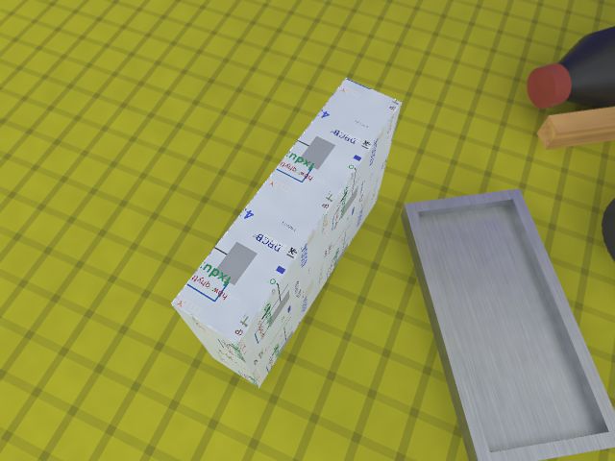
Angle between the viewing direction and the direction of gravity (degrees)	28°
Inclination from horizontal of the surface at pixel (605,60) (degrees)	33°
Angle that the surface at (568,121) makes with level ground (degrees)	0°
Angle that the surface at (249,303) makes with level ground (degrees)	0°
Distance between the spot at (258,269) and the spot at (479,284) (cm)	16 cm
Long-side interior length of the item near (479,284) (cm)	15 cm
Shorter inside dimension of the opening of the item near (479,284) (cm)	7 cm
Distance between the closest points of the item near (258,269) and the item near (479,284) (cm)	2 cm
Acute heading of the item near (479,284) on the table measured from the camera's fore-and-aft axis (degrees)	9°
